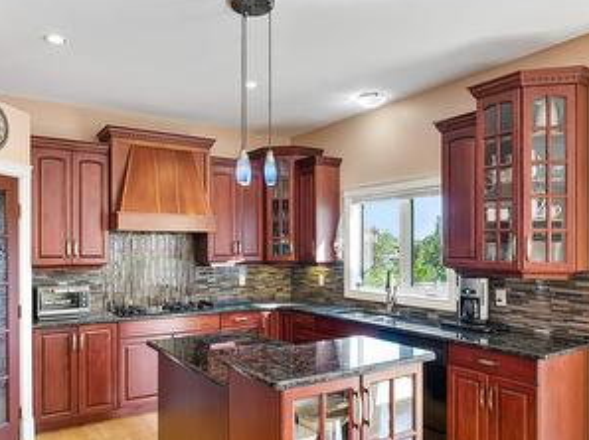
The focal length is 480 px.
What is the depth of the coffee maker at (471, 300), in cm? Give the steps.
Edge pixels: (472, 277), (473, 325)
Real span ≈ 35.9 cm
Apparent span = √((473 − 472)² + (325 − 277)²) = 48 px
Distance from the camera = focal length × real span / apparent span = 480 × 35.9 / 48 = 359.0 cm
